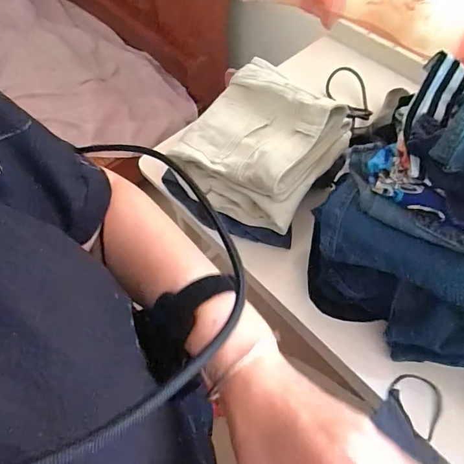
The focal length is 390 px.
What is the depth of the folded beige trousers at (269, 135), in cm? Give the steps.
Edges: (300, 85), (214, 208)
True span ~ 22.1 cm
Apparent span = sqrt((300 - 214)**2 + (208 - 85)**2) = 150 px
Distance from the camera = focal length * true span / apparent span = 390 * 22.1 / 150 = 57.5 cm
